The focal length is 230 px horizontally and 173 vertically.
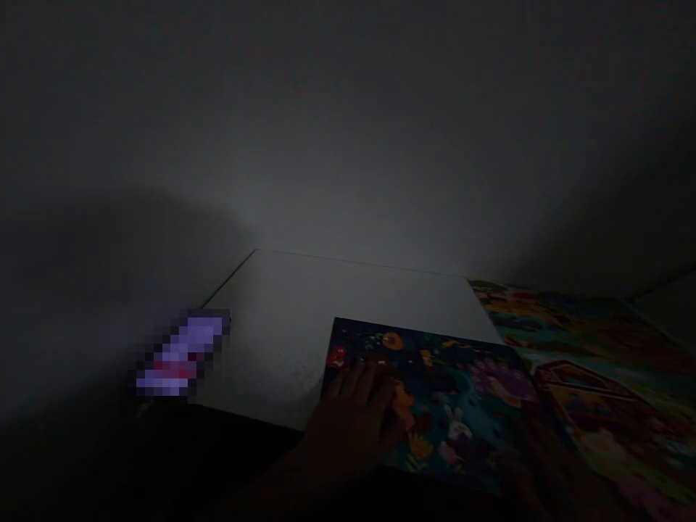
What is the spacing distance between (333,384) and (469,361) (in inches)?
9.24

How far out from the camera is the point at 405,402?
32.9 centimetres

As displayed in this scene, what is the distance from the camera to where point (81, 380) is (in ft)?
1.208

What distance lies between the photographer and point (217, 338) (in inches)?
14.27

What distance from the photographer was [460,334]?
0.467 meters

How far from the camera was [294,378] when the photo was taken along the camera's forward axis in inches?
12.81

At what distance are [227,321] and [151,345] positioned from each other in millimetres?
142

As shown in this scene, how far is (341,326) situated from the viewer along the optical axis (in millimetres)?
426

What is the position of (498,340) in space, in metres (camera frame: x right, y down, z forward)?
(0.267, 0.193, 0.473)

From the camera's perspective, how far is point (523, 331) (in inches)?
20.00

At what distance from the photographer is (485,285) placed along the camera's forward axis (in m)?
0.636

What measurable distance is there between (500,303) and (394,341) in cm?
30.0

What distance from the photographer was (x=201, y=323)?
0.345 metres

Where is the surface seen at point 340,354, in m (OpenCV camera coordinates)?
(-0.015, 0.204, 0.372)

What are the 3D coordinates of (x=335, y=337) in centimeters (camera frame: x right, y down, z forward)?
(-2.4, 18.0, 40.1)
